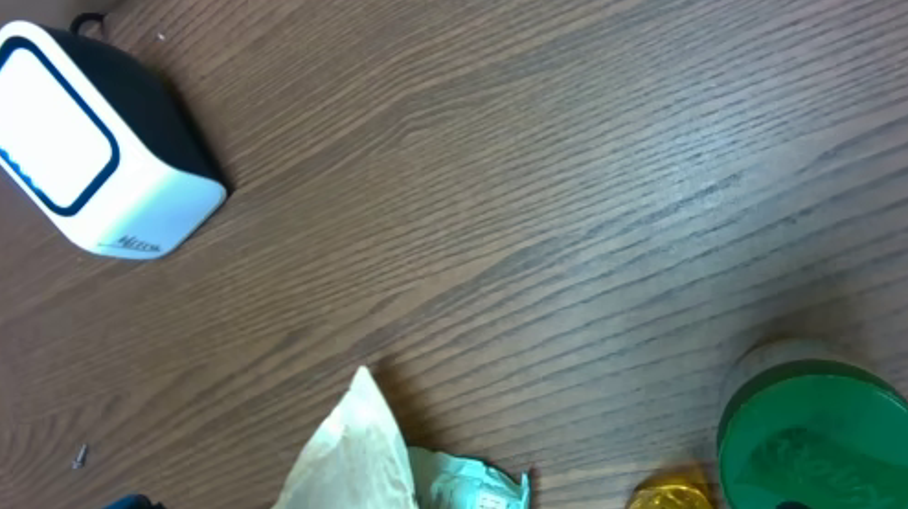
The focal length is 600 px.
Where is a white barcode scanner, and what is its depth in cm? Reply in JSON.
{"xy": [76, 120], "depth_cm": 32.7}
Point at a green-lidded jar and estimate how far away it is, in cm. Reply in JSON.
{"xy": [824, 440], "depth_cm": 19.1}
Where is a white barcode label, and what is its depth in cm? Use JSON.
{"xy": [489, 506], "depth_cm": 31.0}
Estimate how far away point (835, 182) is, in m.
0.25
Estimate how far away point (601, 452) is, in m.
0.30
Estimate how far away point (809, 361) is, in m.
0.20
